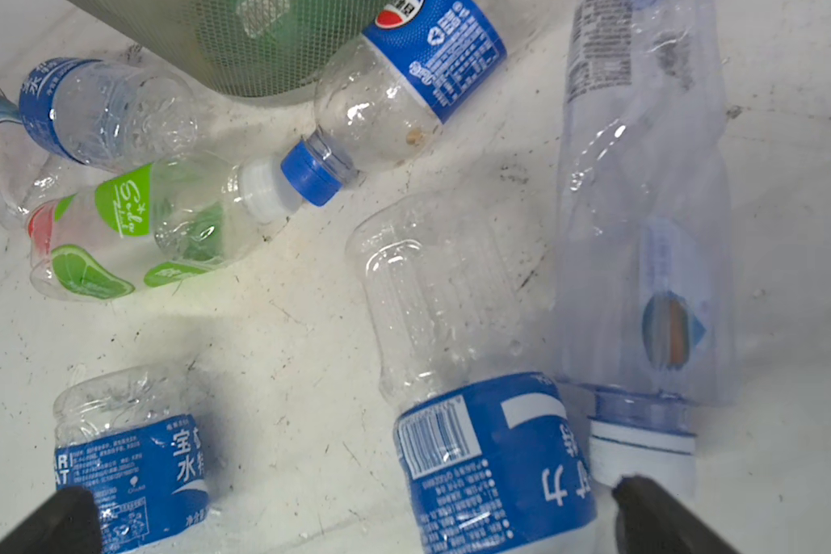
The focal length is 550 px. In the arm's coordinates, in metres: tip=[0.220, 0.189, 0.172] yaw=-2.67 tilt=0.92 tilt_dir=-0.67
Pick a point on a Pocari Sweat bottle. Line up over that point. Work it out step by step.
Pocari Sweat bottle: at (501, 486)
Spot straight below the gripper: (488, 458)
Error right in the picture ≈ 0.003 m
Error up in the picture ≈ -0.007 m
Picture right, in the arm's axes = (cos(yaw), sin(yaw)) = (cos(-2.67), sin(-2.67)) = (-0.891, -0.454)
Picture up, in the arm's axes = (-sin(yaw), cos(yaw)) = (0.454, -0.891)
Move = error right · picture right + error up · picture up = 0.003 · (-0.891, -0.454) + (-0.007) · (0.454, -0.891) = (-0.006, 0.005) m
Goal = tip + move = (0.220, 0.189) + (-0.006, 0.005) = (0.214, 0.194) m
Length of the move = √((-0.006)² + 0.005²) = 0.008 m
Lined up already (within 0.02 m)? 0.008 < 0.02, so yes
